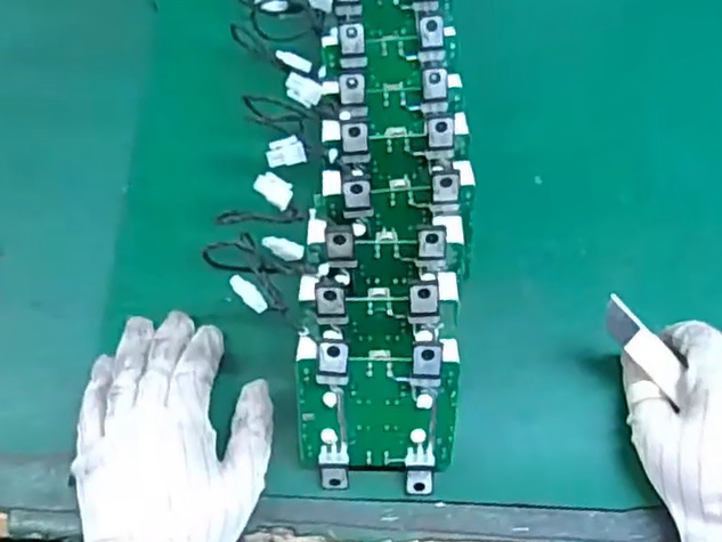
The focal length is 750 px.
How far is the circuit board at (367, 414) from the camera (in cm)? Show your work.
Opposite edges: (411, 343), (411, 498)
Physical size ≈ 8.3 cm
Apparent size = 498 - 343 = 155 px
Depth = focal length × physical size / apparent size = 750 × 8.3 / 155 = 40.2 cm
